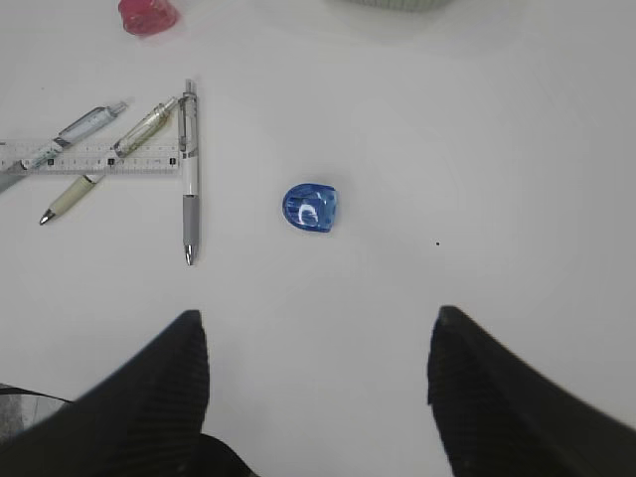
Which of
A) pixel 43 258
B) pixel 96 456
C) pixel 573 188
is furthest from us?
pixel 43 258

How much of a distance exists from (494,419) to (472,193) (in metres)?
0.317

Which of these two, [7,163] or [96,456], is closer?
[96,456]

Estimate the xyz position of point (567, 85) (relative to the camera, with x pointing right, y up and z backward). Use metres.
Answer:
(0.192, 0.103, -0.380)

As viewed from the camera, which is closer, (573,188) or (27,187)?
(573,188)

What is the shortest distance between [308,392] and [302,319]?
56 mm

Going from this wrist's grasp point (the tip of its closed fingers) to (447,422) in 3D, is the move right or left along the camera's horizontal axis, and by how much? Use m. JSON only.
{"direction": "right", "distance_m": 0.029}

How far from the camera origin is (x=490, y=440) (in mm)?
83

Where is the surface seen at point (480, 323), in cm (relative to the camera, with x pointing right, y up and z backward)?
(12.3, -8.0, -37.5)

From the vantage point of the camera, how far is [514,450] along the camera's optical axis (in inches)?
2.90

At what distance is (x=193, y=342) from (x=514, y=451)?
64 mm

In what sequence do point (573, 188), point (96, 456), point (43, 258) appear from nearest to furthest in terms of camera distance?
point (96, 456) → point (573, 188) → point (43, 258)

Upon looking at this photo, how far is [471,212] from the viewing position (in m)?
0.380

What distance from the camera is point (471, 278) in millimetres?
377

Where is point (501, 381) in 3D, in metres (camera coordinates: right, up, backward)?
(0.031, -0.027, -0.083)

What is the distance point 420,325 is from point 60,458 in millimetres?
339

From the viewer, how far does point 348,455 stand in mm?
377

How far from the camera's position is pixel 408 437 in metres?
0.374

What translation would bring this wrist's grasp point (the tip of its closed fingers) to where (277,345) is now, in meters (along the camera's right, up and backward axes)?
(-0.032, -0.074, -0.265)

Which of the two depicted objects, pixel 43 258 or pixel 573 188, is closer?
pixel 573 188

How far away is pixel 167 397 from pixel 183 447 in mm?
17

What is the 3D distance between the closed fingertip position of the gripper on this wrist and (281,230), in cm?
27.2

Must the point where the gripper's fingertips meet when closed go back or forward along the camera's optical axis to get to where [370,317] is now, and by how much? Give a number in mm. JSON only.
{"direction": "forward", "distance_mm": 260}

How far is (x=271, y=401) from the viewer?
1.259 feet

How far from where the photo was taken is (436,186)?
383 millimetres

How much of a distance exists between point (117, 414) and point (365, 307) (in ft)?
1.042

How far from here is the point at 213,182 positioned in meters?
0.398
